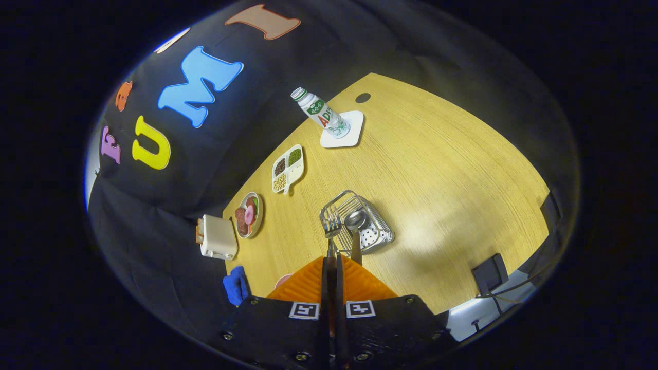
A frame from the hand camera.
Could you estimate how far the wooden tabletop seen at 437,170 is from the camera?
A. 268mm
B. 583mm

A.

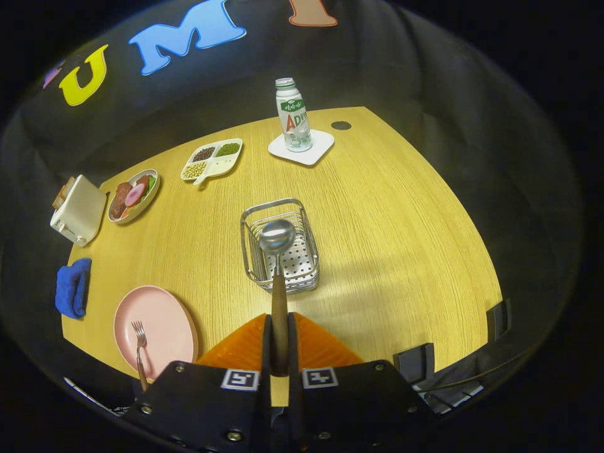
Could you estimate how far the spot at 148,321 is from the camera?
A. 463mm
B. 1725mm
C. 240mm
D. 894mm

C.

